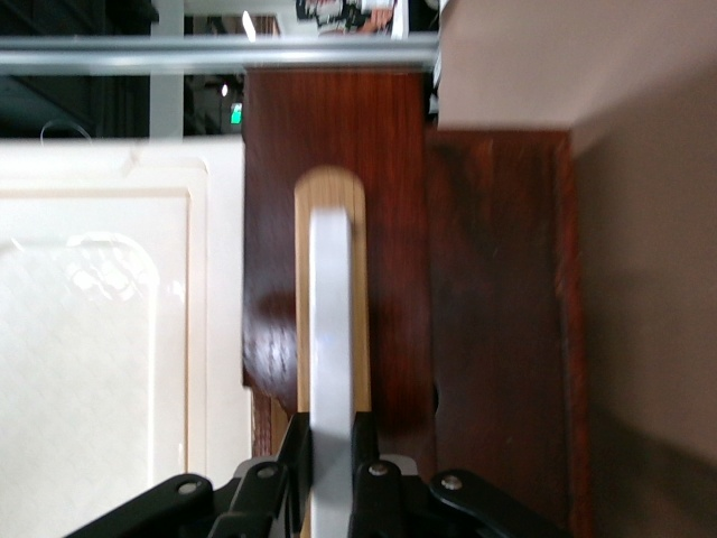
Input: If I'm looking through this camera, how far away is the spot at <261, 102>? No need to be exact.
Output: Depth: 19 centimetres.
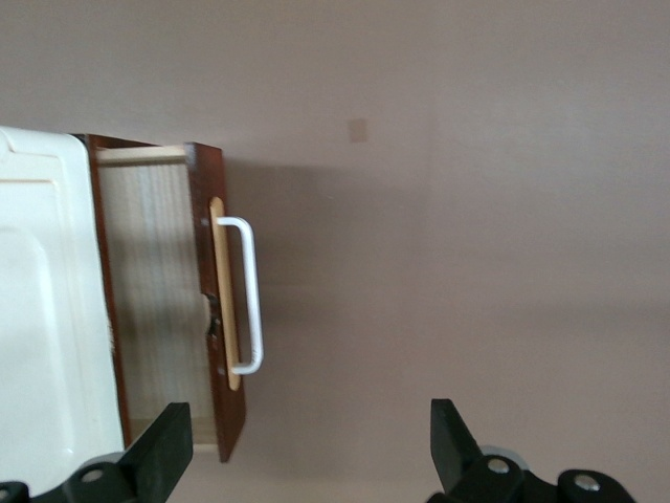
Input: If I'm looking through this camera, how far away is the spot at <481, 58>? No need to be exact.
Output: Depth: 50 centimetres.
